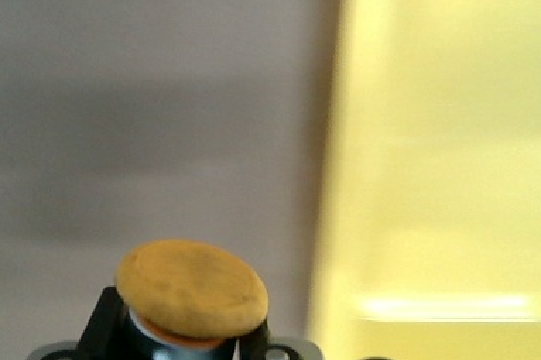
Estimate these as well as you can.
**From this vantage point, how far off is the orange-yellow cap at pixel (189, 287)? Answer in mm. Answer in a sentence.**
The camera is 127 mm from the orange-yellow cap at pixel (189, 287).

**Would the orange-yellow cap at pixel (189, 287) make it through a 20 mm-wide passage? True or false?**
false

